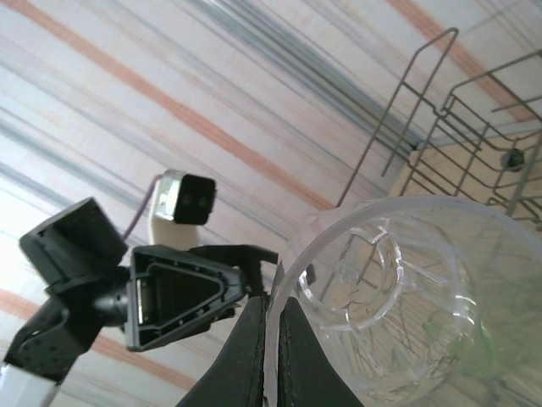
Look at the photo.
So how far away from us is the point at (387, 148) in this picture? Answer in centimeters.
86.2 cm
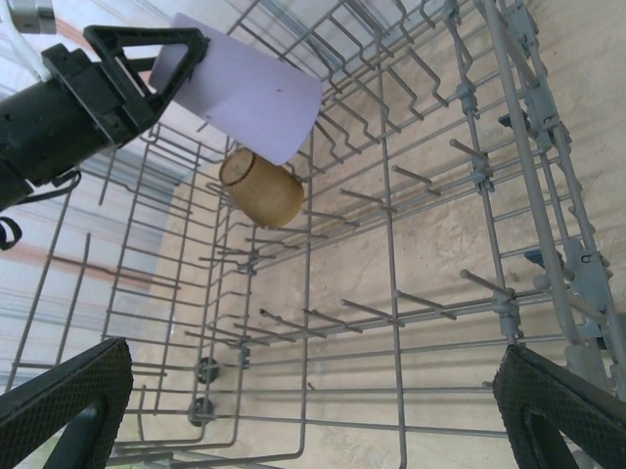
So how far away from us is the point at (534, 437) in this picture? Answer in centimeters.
8.0 cm
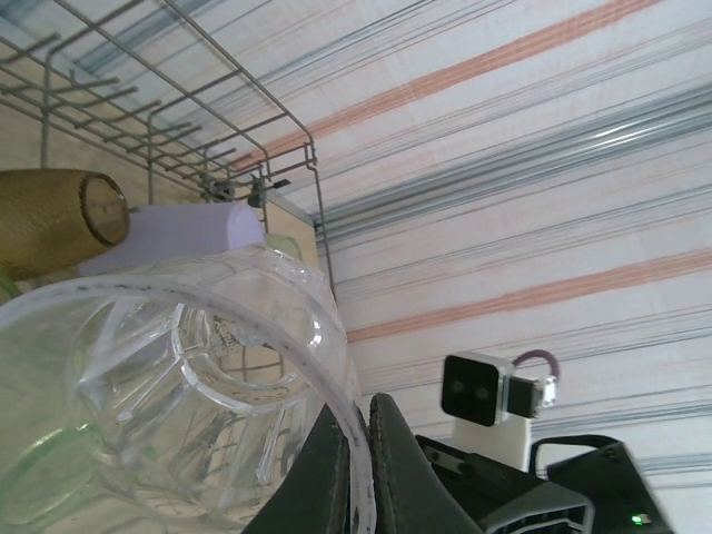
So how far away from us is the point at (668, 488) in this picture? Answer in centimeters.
65.9 cm
